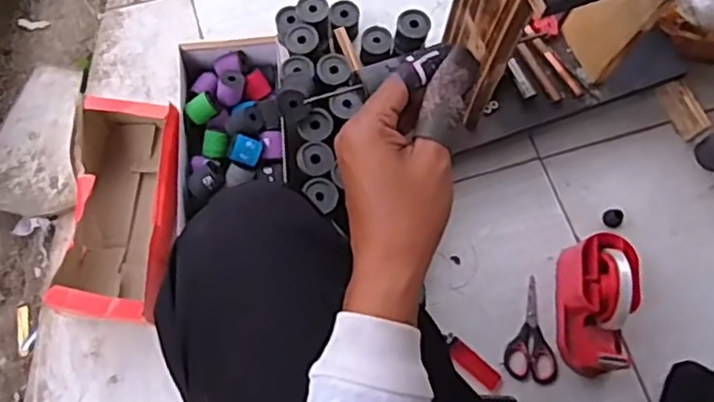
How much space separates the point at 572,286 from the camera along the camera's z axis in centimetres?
85.6

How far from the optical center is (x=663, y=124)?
3.117 feet

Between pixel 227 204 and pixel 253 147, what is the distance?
0.330m

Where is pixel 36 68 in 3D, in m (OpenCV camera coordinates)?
(-0.490, -0.202, 0.960)

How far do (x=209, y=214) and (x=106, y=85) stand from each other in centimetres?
52.9

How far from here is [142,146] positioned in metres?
0.891

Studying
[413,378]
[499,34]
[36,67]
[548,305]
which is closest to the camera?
[413,378]

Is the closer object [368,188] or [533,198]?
[368,188]

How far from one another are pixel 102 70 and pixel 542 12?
0.646m

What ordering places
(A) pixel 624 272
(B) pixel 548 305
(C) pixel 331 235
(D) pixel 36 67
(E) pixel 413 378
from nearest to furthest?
1. (E) pixel 413 378
2. (C) pixel 331 235
3. (A) pixel 624 272
4. (B) pixel 548 305
5. (D) pixel 36 67

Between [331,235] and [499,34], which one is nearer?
[331,235]

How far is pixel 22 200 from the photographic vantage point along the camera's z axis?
0.867m

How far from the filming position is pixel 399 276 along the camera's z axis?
1.410 feet

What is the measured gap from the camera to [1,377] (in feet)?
2.782

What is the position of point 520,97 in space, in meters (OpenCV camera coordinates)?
(0.207, -0.137, 0.870)

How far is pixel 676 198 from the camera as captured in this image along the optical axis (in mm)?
927

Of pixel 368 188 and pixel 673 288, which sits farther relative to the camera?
pixel 673 288

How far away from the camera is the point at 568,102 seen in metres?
0.868

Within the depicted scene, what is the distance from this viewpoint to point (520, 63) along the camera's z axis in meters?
0.870

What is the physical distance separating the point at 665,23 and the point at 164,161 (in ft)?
2.223

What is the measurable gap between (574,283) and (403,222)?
48.9 cm

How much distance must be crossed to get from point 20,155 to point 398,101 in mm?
677

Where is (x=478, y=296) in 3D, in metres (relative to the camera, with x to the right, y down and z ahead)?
(0.146, 0.113, 0.867)
